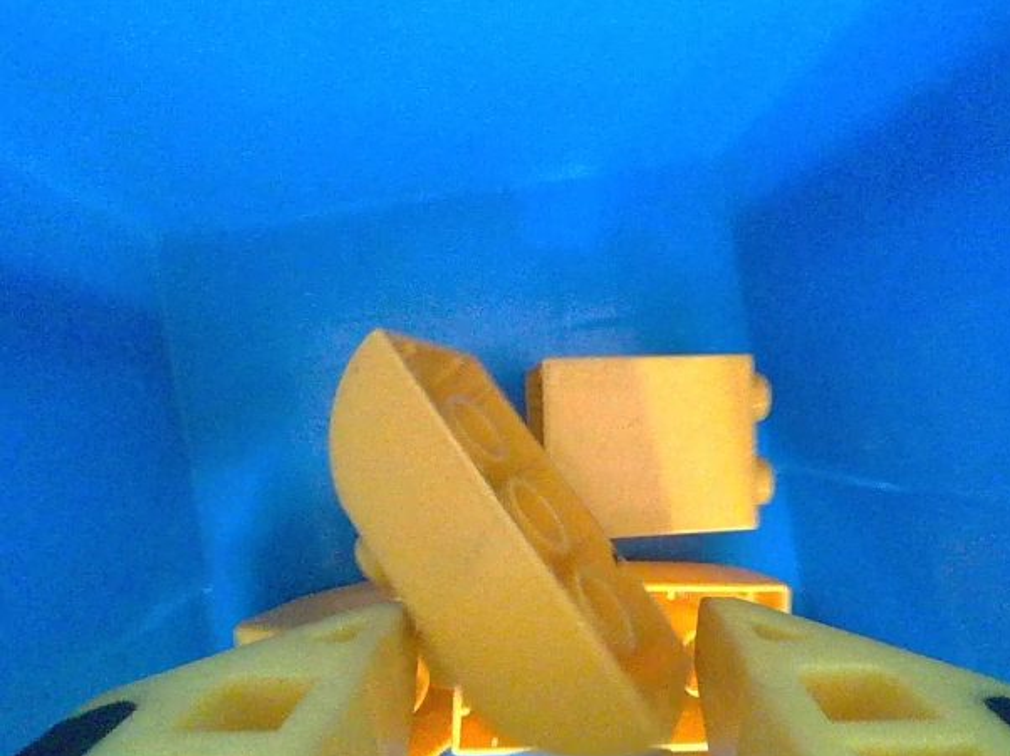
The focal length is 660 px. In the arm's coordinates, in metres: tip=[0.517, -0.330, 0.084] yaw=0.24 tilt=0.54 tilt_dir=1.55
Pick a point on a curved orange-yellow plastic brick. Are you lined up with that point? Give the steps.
Curved orange-yellow plastic brick: pixel (557, 644)
Spot straight below the gripper: (554, 637)
Error right in the picture ~ -0.004 m
Error up in the picture ~ 0.006 m
Picture right, in the arm's axes = (cos(yaw), sin(yaw)) = (cos(0.24), sin(0.24)) = (0.971, 0.238)
Picture up, in the arm's axes = (-sin(yaw), cos(yaw)) = (-0.238, 0.971)
Move = error right * picture right + error up * picture up = -0.004 * (0.971, 0.238) + 0.006 * (-0.238, 0.971) = (-0.005, 0.005) m
Goal = tip + move = (0.517, -0.330) + (-0.005, 0.005) = (0.512, -0.325) m
Distance to move = sqrt((-0.005)**2 + 0.005**2) = 0.007 m
Lined up (within 0.02 m)? 0.007 < 0.02, so yes
